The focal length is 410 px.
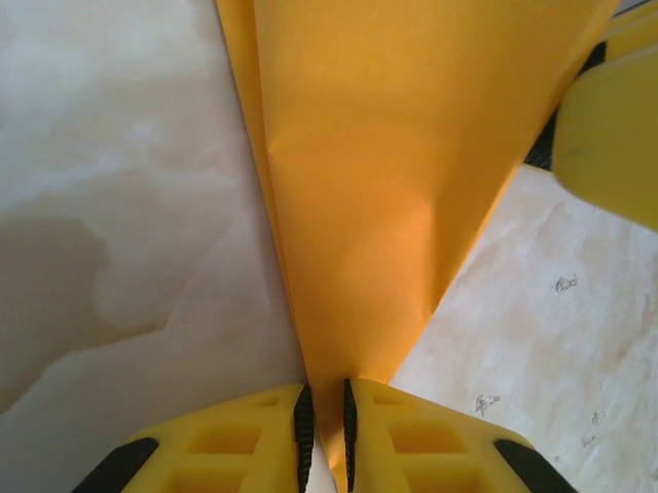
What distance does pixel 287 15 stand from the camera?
0.230 feet

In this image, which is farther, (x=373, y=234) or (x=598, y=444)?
(x=598, y=444)

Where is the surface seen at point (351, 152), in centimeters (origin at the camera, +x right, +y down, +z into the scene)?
(0.6, -1.9, 8.0)

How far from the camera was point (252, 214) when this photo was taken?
82mm

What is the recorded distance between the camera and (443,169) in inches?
3.32

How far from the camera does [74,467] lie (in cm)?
7.0

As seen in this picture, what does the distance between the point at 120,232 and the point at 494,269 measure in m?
0.104

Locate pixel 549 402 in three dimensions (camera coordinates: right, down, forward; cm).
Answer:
(8.5, 5.7, 15.1)

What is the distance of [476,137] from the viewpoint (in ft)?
0.265

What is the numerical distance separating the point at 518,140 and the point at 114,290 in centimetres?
8.0

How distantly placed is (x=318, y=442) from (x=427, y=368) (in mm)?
37

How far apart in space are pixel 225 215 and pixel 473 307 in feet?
0.265

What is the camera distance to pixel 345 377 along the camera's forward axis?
0.093 metres

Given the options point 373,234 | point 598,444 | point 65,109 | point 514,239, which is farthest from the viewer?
point 598,444

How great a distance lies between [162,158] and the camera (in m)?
0.072

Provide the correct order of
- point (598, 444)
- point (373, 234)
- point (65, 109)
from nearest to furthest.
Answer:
point (65, 109) < point (373, 234) < point (598, 444)

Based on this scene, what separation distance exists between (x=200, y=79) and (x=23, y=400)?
6.2cm

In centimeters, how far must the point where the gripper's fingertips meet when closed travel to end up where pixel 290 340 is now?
1.7

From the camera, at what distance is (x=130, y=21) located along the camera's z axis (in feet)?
0.220

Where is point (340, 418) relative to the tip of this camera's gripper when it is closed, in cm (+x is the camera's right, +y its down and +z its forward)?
(0.4, 0.6, 0.2)

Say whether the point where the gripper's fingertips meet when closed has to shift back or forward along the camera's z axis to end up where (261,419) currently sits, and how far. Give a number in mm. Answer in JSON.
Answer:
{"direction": "back", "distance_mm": 23}

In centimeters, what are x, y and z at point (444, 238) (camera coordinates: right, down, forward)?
(2.8, -0.3, 9.2)

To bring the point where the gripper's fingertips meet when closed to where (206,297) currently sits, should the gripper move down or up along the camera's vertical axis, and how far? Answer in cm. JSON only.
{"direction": "up", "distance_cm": 2.5}

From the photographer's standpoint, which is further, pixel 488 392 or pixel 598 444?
pixel 598 444

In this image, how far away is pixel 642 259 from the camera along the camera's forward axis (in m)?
0.178

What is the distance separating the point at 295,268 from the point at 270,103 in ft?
0.108

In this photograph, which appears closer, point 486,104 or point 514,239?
point 486,104
